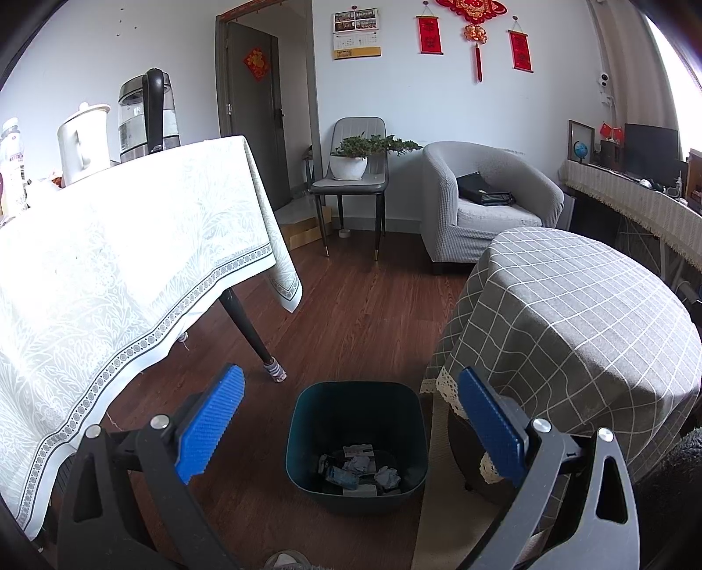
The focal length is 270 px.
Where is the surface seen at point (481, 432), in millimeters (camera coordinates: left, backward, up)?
(-49, -81, -52)

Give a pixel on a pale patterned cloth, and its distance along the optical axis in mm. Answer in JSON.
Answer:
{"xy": [131, 254], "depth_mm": 270}

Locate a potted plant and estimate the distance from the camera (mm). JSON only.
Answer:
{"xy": [351, 162], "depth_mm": 1369}

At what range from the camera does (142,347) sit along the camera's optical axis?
29.6 centimetres

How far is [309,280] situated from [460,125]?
4.449 ft

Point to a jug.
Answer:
(83, 140)

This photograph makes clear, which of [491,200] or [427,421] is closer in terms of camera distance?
[427,421]

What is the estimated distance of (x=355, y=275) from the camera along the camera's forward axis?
1390 mm

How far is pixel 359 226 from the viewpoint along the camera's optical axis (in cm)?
192.8

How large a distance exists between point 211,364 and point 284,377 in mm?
310

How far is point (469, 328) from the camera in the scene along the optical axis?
352 mm

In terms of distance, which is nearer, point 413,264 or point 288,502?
point 288,502

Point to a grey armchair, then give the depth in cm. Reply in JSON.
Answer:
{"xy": [499, 216], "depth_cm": 107.1}

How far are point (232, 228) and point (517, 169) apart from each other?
1507 millimetres

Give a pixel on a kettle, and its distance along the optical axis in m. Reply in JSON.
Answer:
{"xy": [148, 114], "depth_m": 0.310}

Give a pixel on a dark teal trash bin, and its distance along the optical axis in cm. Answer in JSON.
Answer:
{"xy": [303, 438], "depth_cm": 45.6}

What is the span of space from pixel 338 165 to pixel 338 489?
147.5 cm

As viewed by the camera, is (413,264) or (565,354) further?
(413,264)

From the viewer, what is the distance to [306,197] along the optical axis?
3010mm

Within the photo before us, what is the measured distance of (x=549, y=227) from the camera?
1045 mm

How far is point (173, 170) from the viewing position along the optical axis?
0.315 m

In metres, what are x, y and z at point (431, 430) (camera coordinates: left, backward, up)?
(-0.227, -0.647, -0.384)

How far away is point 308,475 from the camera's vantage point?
45.7cm
